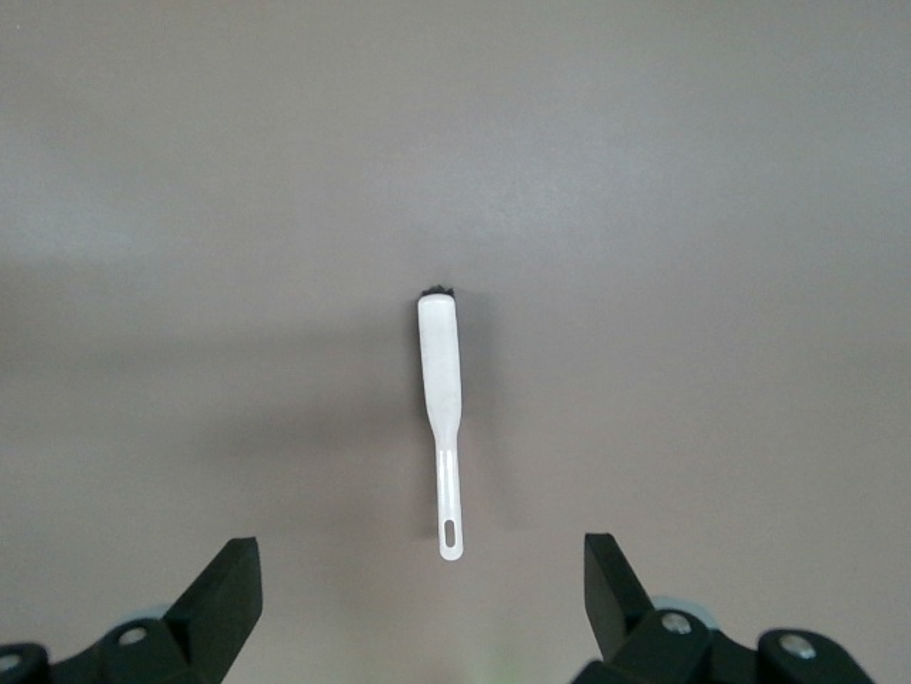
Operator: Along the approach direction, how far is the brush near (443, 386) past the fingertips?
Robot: about 41.7 centimeters
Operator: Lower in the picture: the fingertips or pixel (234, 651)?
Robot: pixel (234, 651)
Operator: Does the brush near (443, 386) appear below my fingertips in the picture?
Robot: nope
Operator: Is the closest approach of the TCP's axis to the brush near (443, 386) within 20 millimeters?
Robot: nope
